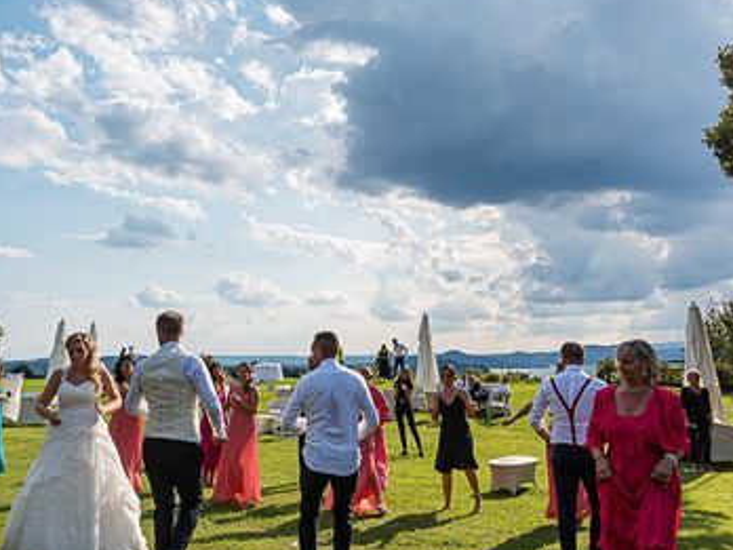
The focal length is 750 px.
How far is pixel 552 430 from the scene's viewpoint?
282 inches

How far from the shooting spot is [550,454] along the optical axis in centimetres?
729

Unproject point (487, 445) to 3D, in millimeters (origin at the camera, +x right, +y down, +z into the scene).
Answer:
(3169, 4397, 19396)

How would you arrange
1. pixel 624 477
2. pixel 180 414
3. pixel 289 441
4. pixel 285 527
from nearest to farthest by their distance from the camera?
pixel 624 477, pixel 180 414, pixel 285 527, pixel 289 441

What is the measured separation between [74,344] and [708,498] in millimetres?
9808

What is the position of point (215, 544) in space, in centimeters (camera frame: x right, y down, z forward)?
(-164, 299, 867)

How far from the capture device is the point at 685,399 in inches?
582

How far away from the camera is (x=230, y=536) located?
9156 millimetres

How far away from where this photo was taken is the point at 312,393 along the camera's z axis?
6.78 m

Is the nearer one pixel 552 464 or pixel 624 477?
pixel 624 477

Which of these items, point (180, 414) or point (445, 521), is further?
point (445, 521)

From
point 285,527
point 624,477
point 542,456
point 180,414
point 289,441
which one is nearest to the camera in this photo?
point 624,477

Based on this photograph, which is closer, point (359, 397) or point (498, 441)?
point (359, 397)

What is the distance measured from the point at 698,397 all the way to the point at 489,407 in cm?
1237

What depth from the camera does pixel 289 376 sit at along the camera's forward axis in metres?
49.2

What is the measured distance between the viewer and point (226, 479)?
11.4 m

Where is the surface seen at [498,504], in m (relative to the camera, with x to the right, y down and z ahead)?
(1.97, 3.39, 11.12)

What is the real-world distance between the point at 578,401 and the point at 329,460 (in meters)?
2.36

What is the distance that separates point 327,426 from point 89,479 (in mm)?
2529

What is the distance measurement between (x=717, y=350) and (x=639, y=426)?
4096 centimetres

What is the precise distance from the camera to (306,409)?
22.6ft

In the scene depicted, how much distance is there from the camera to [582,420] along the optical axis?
695cm

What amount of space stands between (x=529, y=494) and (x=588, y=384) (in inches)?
218
